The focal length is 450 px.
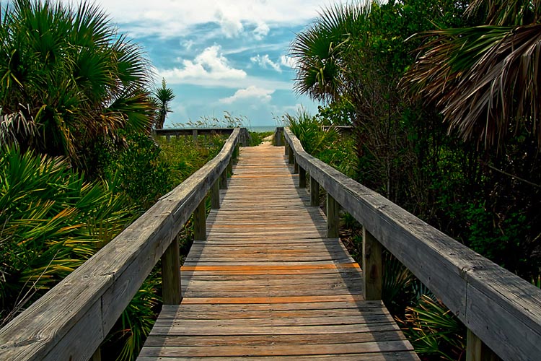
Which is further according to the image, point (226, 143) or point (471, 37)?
point (226, 143)

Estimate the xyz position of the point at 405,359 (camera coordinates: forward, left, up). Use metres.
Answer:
(2.67, -0.79, -1.05)

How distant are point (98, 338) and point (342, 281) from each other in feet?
8.29

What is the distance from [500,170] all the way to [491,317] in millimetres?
3400

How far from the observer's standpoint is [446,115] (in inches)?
163

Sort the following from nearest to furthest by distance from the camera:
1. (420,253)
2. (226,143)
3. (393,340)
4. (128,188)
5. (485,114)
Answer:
(420,253)
(393,340)
(485,114)
(128,188)
(226,143)

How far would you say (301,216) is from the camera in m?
6.47

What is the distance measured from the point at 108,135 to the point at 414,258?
6.52m

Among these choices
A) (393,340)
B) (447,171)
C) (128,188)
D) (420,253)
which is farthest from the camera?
(128,188)

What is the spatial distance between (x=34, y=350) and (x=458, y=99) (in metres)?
3.77

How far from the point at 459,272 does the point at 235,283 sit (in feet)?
7.79

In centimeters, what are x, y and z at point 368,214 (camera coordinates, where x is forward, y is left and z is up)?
(333, -72, -25)

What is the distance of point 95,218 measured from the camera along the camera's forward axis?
488 cm

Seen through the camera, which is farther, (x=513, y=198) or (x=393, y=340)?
(x=513, y=198)

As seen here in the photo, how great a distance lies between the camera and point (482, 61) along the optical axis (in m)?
3.81

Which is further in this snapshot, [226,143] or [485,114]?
[226,143]

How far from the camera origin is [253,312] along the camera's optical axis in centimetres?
337

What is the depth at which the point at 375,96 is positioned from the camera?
260 inches

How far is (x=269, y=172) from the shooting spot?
1070 cm

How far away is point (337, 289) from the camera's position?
12.5 ft

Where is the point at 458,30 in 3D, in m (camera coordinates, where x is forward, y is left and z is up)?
(4.36, -1.81, 1.44)

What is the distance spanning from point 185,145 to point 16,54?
7778 millimetres

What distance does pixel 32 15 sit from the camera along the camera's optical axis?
729 cm
